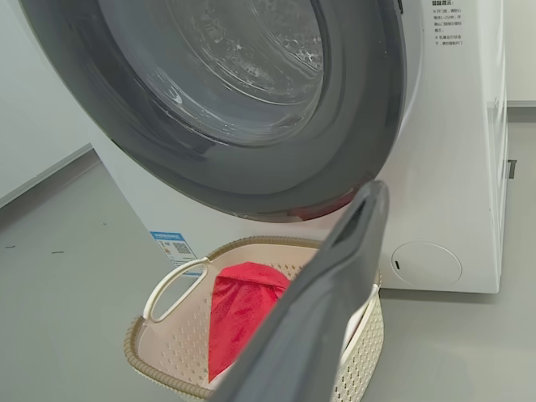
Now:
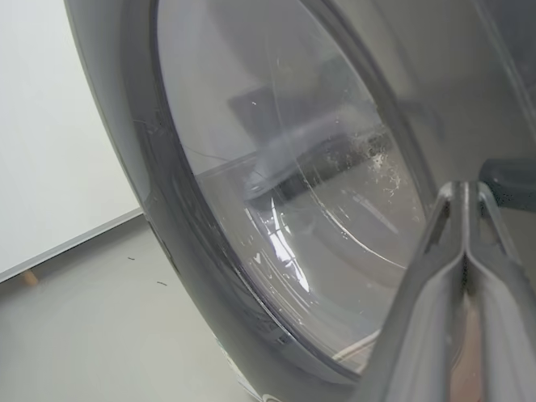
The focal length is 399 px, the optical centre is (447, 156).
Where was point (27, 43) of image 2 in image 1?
out of view
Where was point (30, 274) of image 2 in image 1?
out of view
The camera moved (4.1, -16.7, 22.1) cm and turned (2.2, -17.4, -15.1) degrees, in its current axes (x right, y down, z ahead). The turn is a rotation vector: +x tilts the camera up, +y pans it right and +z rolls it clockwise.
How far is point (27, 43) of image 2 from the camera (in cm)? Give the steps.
Match in image 1: out of view, so can't triangulate
Depth ≈ 68.7 cm
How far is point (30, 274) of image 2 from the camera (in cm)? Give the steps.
Match in image 1: out of view, so can't triangulate
Depth ≈ 81.3 cm
